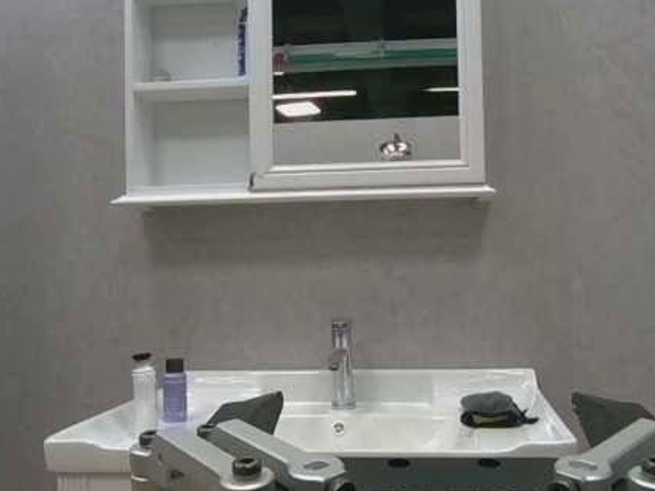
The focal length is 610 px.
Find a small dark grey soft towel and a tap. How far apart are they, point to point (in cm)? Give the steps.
Small dark grey soft towel: at (494, 408), depth ≈ 110.5 cm
Tap: at (338, 361), depth ≈ 120.4 cm
Gap across the image ≈ 30.1 cm
Depth gap = 120.4 − 110.5 = 9.9 cm
Straight-line distance = √(gap across the image² + depth gap²) = √(30.1² + 9.9²) = 31.7 cm
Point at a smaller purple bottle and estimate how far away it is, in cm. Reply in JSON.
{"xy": [175, 380], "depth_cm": 116.3}
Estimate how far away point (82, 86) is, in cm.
139.3
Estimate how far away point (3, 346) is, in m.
1.405
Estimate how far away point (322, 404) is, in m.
1.305
